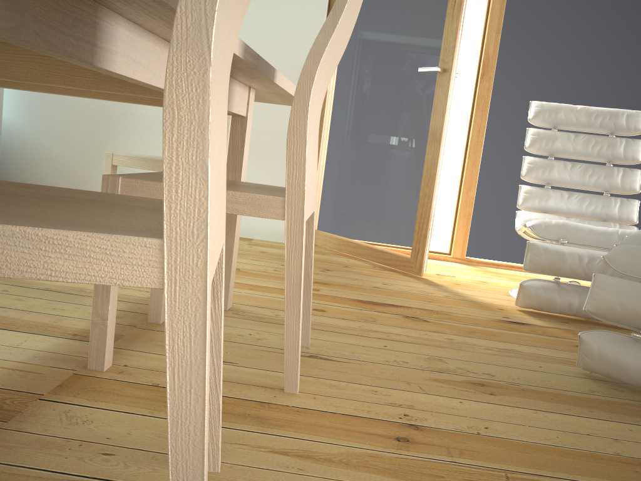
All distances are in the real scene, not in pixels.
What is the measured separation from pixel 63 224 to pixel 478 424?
1.00m

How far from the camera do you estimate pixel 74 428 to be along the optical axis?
1.00 m

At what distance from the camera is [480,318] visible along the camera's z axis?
2.12m

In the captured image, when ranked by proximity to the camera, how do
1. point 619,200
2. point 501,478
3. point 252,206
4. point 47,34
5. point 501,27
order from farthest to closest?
point 501,27 > point 619,200 > point 252,206 > point 501,478 > point 47,34

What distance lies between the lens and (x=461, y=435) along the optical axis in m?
1.15

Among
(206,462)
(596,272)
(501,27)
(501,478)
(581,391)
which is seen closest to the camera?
(206,462)

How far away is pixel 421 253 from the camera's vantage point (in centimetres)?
272

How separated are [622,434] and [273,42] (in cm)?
262

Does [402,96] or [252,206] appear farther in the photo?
[402,96]

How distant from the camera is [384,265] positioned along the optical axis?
114 inches

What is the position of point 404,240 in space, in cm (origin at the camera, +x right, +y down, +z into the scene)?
(42, 9, 282)

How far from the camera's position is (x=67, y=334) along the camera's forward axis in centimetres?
144

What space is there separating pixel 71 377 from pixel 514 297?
78.8 inches

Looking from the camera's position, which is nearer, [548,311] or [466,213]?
[548,311]

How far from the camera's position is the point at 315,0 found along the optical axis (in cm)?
313

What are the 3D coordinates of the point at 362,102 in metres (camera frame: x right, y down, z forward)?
(0.23, -0.67, 3.05)

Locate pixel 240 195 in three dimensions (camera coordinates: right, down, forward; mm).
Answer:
(-172, -61, 1199)

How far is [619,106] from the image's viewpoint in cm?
322

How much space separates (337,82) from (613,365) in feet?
7.14

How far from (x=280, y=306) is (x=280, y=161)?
147 centimetres

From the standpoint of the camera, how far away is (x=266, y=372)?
1.35 meters

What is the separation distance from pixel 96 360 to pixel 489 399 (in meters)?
0.93

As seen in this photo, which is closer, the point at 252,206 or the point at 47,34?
the point at 47,34
